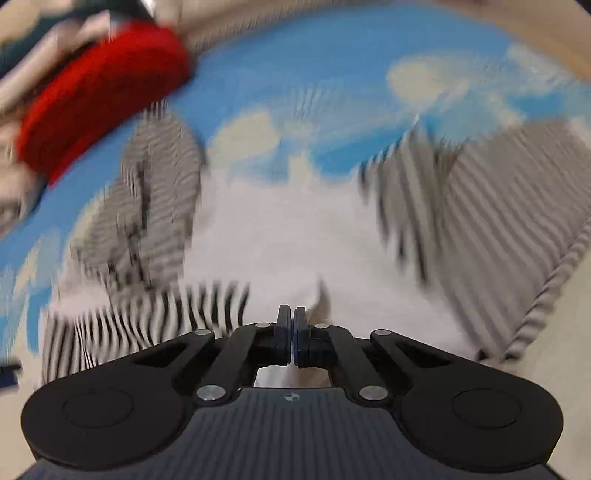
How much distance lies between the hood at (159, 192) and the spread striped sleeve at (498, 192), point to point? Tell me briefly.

Best guess: 39.5 cm.

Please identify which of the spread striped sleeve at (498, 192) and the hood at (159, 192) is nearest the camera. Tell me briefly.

The spread striped sleeve is closest.

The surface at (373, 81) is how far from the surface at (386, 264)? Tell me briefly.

Roughly 30.5 cm.

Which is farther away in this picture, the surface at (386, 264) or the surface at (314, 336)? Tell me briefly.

My answer is the surface at (386, 264).

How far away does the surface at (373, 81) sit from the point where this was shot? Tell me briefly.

The depth is 34.7 cm.

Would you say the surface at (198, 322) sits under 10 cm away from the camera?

nope

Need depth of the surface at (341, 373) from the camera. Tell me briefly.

Approximately 6.9 cm.

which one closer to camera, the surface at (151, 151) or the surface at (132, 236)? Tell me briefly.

The surface at (132, 236) sits closer.

